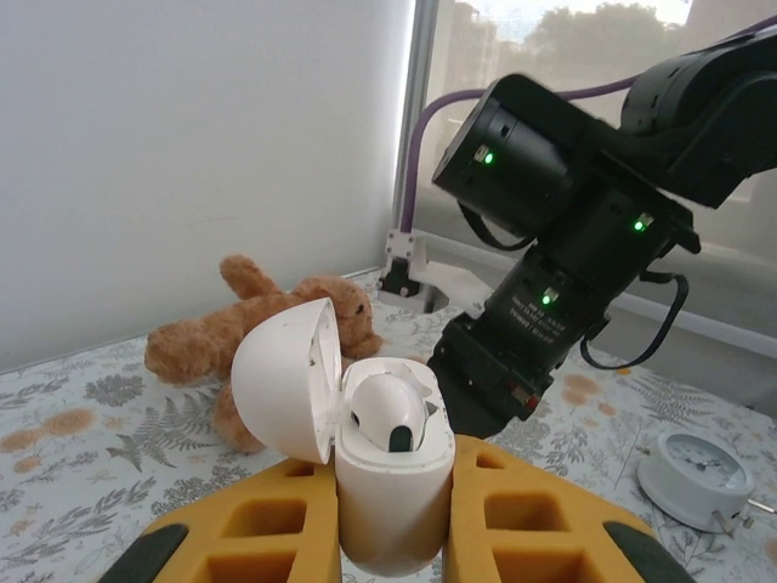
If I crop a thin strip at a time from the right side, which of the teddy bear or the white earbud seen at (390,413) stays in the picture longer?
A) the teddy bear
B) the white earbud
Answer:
A
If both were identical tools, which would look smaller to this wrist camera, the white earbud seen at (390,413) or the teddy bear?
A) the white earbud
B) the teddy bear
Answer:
B
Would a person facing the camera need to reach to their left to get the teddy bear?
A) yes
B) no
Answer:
B
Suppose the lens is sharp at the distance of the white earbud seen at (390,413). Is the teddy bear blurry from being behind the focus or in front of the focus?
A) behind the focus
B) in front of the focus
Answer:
A
